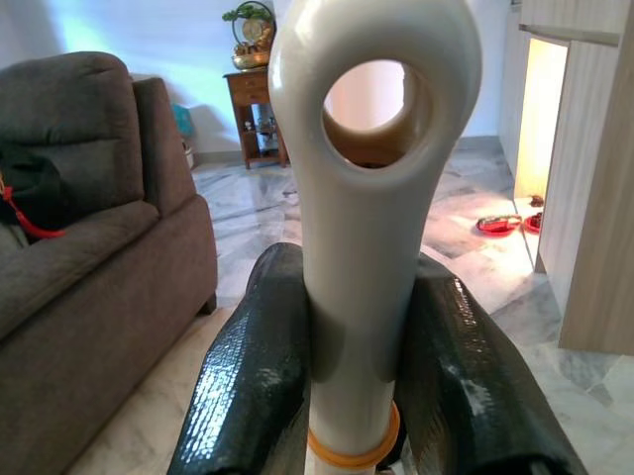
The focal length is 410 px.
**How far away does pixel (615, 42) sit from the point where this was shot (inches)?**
approximately 33.1 inches

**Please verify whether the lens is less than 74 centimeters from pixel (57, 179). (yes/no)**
no

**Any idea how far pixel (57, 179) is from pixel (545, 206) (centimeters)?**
approximately 142.2 centimeters

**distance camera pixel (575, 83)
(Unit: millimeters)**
approximately 1096 millimeters

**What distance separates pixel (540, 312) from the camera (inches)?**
approximately 49.6 inches

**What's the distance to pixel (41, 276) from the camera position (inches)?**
approximately 32.6 inches

